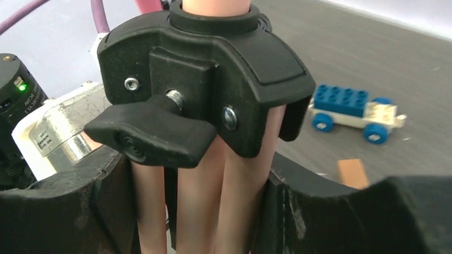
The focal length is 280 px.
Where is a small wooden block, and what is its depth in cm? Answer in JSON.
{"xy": [351, 168], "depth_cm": 32.5}
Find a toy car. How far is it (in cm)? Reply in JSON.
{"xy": [339, 106], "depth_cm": 36.6}
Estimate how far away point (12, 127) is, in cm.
16.7
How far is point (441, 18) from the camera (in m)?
0.463
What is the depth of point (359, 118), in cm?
36.5
